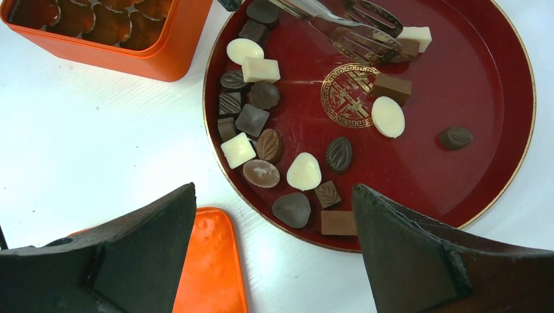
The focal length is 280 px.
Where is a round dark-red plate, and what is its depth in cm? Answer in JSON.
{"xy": [470, 75], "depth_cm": 27.7}
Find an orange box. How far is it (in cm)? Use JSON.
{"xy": [160, 63], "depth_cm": 27.7}
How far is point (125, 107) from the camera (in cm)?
31.4
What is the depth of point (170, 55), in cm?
27.7
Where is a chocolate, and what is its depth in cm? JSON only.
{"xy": [291, 210], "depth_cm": 25.3}
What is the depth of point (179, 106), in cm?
30.7
